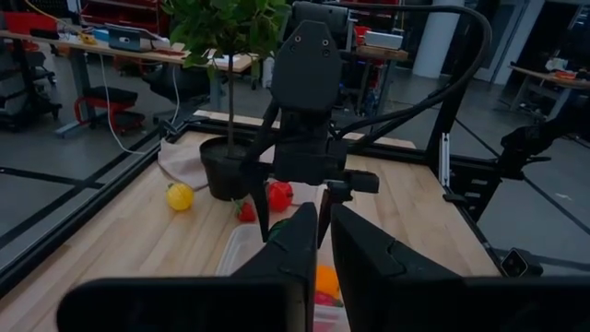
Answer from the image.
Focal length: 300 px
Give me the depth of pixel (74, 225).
It's roughly 18.6 in from the lens.
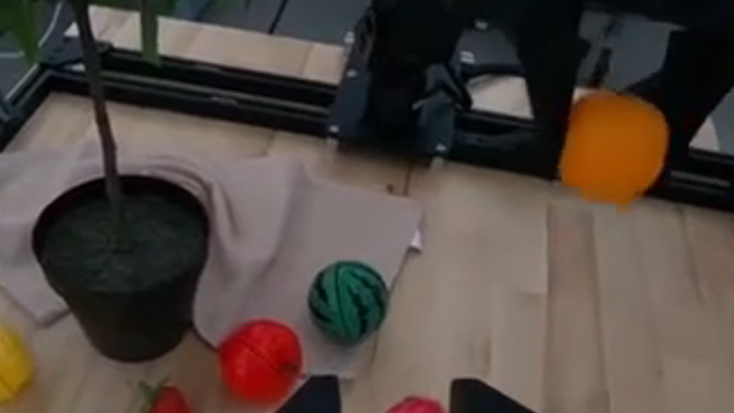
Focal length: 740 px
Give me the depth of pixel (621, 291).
It's roughly 25.8 in from the lens.
